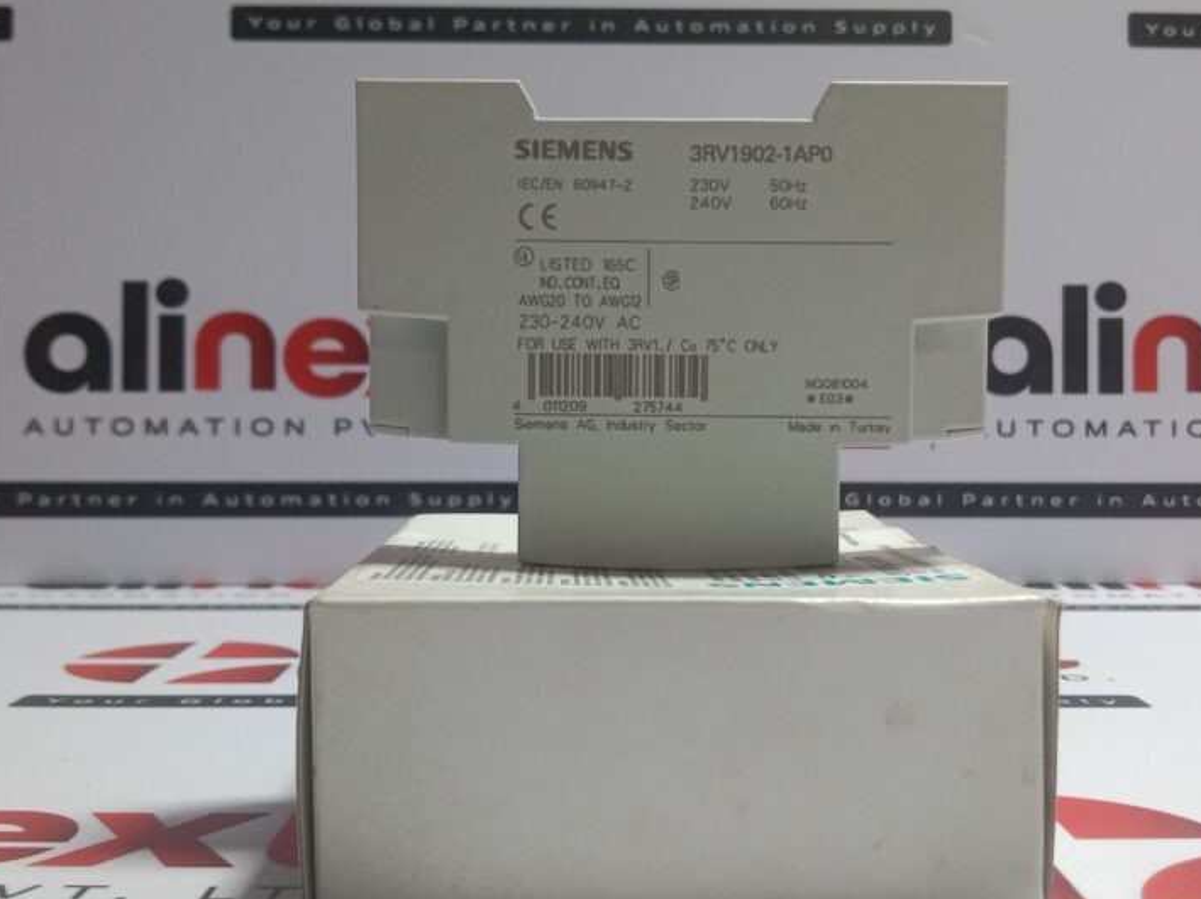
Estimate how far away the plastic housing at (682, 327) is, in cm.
19.8
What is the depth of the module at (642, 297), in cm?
19.8
